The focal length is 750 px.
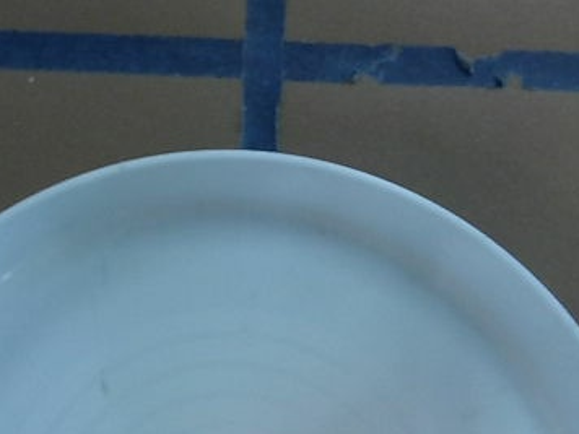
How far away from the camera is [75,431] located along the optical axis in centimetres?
17.6

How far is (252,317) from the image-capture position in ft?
0.583

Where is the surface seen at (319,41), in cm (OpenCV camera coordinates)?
(0.7, -4.3, 18.5)

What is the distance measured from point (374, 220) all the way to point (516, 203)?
0.039m

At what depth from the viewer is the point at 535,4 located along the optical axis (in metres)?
0.187

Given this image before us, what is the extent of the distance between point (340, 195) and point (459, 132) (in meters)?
0.038

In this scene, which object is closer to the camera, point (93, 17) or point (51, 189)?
point (51, 189)

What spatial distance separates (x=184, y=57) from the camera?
184 millimetres

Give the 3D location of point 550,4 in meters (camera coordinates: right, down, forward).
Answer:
(0.064, -0.052, 0.187)

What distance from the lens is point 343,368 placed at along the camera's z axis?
0.583ft

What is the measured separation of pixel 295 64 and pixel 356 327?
66 mm

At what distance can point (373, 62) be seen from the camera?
0.185 metres

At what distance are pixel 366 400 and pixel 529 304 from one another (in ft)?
0.141

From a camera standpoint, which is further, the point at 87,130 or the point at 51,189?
the point at 87,130

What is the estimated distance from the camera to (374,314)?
17.7 centimetres

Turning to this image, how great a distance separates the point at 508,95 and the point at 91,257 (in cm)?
10.7

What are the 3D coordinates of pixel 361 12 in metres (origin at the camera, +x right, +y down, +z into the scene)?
(0.018, -0.051, 0.186)

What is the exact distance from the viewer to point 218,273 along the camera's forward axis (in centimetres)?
17.6

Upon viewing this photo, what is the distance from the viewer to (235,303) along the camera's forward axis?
0.582ft

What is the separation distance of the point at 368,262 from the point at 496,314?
0.031m
